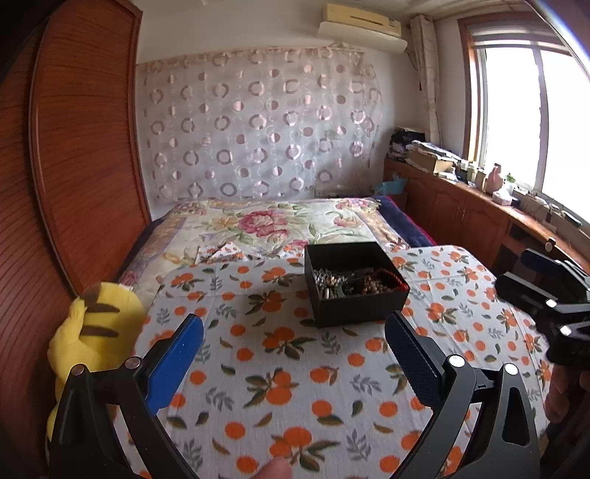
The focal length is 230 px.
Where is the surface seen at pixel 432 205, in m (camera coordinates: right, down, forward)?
(1.106, -0.362, 1.554)

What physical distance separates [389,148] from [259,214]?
1.687 m

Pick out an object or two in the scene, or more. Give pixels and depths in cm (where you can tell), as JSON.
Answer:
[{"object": "black open box", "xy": [368, 307], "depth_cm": 27.9}, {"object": "orange-print cloth", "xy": [288, 375], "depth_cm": 23.3}, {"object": "yellow plush toy", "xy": [92, 331]}, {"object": "floral quilt", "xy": [266, 224], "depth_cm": 119.3}]

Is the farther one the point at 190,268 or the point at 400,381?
the point at 190,268

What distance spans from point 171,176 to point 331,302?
218.4cm

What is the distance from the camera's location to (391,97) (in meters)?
1.790

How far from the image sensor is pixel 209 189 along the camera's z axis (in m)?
2.035

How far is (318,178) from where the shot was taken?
2.162 meters

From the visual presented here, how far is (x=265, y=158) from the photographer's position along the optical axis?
198.5cm

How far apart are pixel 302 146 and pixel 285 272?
1.882 m

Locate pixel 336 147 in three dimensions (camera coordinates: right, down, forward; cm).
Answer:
(40.7, -99.5, 201.0)

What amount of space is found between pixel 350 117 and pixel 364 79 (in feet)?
1.522

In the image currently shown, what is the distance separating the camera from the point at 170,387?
2.68 inches

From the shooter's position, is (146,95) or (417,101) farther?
(417,101)

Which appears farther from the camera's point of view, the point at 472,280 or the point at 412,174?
the point at 412,174

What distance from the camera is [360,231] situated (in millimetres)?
1121

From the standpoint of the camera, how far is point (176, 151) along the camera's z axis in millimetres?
1778

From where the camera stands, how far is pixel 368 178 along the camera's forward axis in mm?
2187
